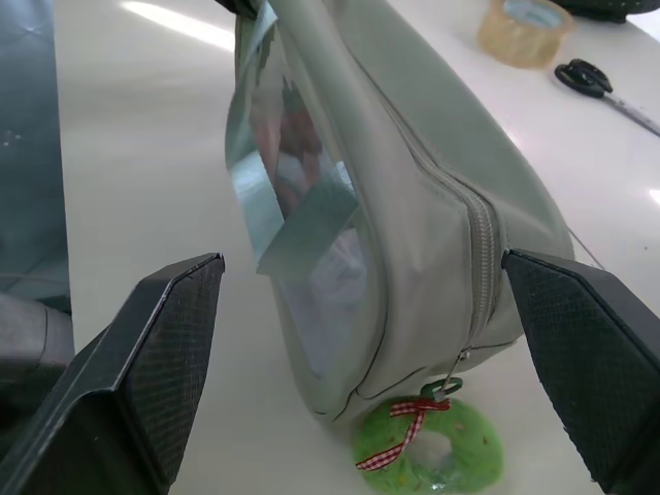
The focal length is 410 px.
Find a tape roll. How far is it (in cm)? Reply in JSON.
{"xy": [521, 31], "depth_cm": 48.4}
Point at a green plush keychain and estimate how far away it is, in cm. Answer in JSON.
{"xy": [472, 466], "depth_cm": 21.5}
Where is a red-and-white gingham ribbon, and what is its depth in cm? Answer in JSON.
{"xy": [418, 406], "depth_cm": 21.7}
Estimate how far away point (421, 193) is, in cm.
13.6
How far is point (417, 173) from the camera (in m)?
0.140
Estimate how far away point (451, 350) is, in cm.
14.9
